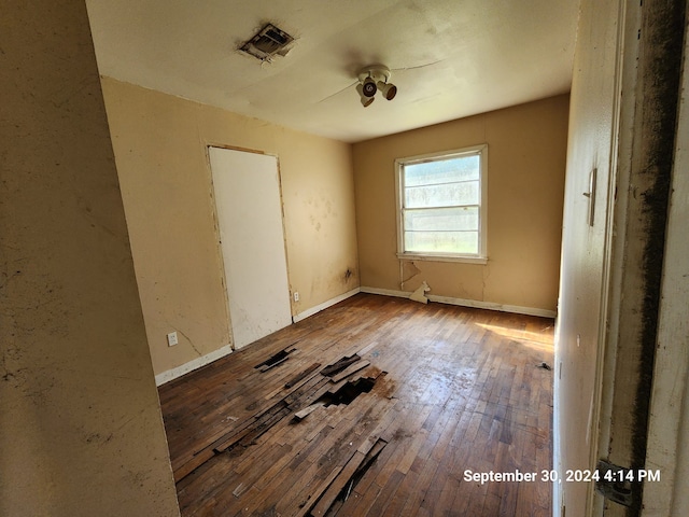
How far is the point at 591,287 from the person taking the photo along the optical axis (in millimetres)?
673

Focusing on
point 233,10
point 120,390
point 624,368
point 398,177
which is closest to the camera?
point 624,368

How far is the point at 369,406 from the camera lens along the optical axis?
82.0 inches

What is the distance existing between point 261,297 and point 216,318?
0.56 m

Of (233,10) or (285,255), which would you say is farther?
(285,255)

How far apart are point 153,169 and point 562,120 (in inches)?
161

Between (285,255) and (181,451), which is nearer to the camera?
(181,451)

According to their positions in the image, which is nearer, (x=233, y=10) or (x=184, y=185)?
(x=233, y=10)

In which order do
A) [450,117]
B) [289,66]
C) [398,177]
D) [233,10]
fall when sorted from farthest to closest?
[398,177]
[450,117]
[289,66]
[233,10]

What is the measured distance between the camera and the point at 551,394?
208 cm

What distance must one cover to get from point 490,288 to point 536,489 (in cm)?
267

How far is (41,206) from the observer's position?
68cm

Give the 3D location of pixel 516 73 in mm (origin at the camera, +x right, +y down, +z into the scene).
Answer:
(1496, -1609, 2496)

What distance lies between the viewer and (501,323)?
11.1ft

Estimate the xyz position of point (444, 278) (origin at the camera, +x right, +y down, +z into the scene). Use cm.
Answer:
(144, 29, 416)

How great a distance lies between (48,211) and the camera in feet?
2.26

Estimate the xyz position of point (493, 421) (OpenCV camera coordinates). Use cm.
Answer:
(97, 107, 187)

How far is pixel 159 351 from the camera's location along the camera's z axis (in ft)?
8.21

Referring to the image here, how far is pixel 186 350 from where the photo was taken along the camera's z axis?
270 centimetres

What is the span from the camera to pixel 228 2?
4.93 ft

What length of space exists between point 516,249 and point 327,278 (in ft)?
8.39

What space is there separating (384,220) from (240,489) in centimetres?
376

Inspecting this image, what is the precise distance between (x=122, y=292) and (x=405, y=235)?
4005mm
